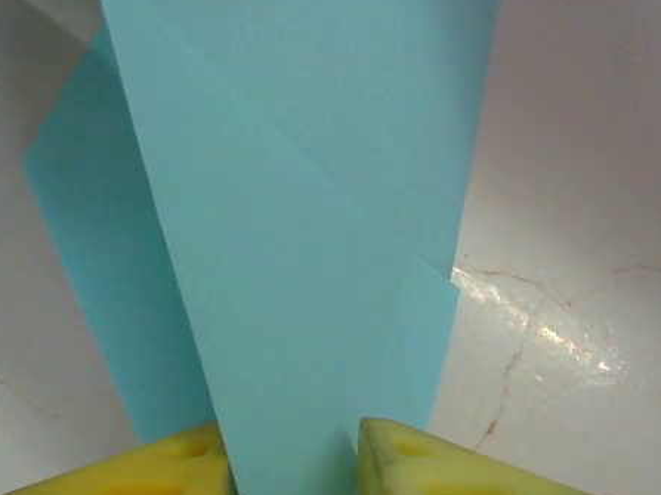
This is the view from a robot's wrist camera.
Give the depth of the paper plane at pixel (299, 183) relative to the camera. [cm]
Roughly 11.9 centimetres.
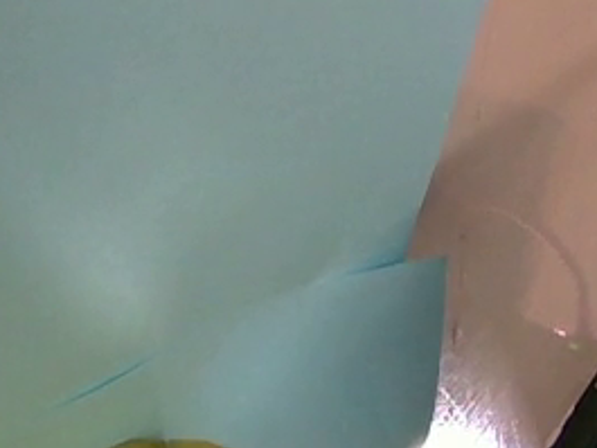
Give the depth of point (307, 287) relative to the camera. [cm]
Roughly 11.0 centimetres.
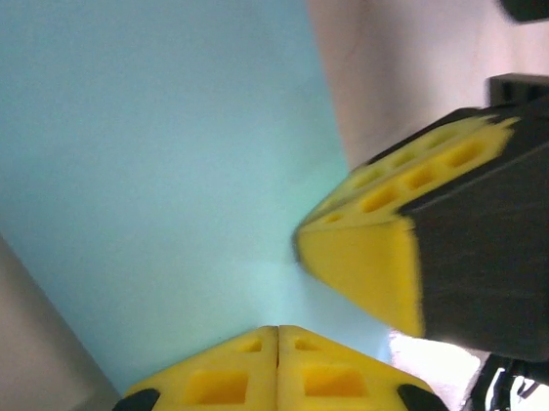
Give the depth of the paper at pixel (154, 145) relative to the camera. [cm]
Roughly 8.2 centimetres.
